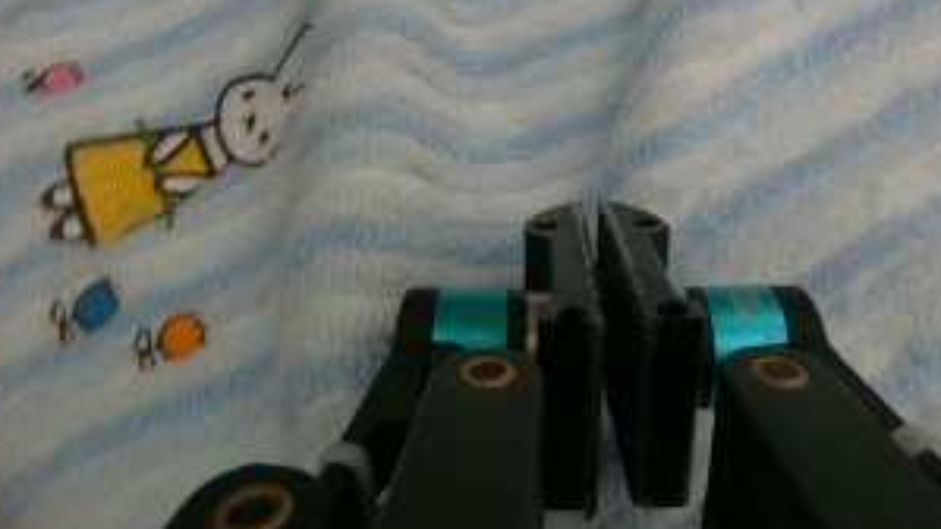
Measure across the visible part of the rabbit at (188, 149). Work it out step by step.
Actual size ≈ 5.8 cm
Edges: (58, 214), (295, 97)
Size in pixels = √((295 − 58)² + (214 − 97)²) = 264 px
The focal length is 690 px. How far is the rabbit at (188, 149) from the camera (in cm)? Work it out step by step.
Distance from the camera = focal length × actual size / size in pixels = 690 × 5.8 / 264 = 15.2 cm
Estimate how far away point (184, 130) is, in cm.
15.7
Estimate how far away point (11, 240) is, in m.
0.149
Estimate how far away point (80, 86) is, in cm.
16.2
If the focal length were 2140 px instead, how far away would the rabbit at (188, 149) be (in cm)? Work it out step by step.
Distance from the camera = focal length × actual size / size in pixels = 2140 × 5.8 / 264 = 47.0 cm
